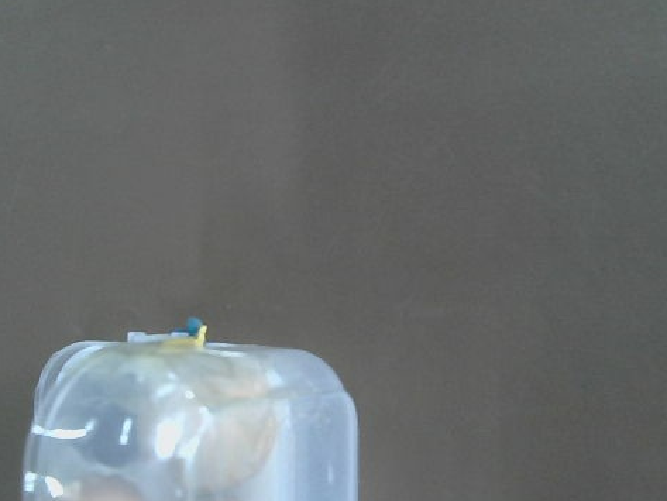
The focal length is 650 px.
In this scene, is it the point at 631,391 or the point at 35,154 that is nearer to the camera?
the point at 631,391

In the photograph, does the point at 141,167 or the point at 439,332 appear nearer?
the point at 439,332

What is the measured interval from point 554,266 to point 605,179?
0.109 ft

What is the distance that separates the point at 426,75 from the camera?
0.824ft

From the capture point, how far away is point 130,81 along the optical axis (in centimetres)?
29.4

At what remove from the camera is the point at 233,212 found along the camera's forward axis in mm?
270

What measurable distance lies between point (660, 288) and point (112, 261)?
21.6 centimetres

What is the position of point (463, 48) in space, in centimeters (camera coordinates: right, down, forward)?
(4.8, -7.4, 24.8)

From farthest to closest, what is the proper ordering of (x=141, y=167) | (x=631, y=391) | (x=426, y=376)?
1. (x=141, y=167)
2. (x=426, y=376)
3. (x=631, y=391)

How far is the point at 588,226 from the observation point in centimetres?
22.8

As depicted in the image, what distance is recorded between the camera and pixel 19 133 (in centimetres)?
31.1

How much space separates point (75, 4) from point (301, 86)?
128mm

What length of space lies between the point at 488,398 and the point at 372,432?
0.145 feet

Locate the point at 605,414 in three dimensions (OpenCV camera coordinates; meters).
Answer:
(0.089, 0.054, 0.219)

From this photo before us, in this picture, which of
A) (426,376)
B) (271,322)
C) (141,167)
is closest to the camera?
(426,376)

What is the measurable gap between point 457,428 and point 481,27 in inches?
5.74

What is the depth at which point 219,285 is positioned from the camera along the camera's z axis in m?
0.269

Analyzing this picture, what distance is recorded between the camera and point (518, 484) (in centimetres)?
22.5

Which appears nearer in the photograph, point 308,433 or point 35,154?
point 308,433

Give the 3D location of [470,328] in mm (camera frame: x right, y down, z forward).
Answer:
(49, 28, 236)

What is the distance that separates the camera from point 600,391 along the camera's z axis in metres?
0.221

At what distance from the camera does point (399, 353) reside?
24.2 centimetres

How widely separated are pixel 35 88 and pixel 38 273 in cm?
9.0
